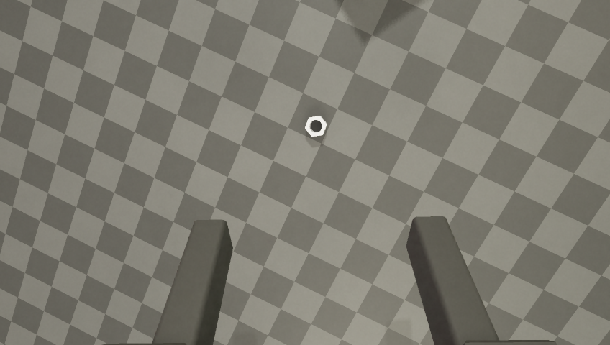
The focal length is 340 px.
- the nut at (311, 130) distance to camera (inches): 6.8
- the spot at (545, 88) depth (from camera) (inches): 6.3
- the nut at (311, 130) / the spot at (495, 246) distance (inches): 4.4
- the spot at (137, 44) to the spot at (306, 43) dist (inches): 3.5
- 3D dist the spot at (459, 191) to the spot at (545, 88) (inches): 2.4
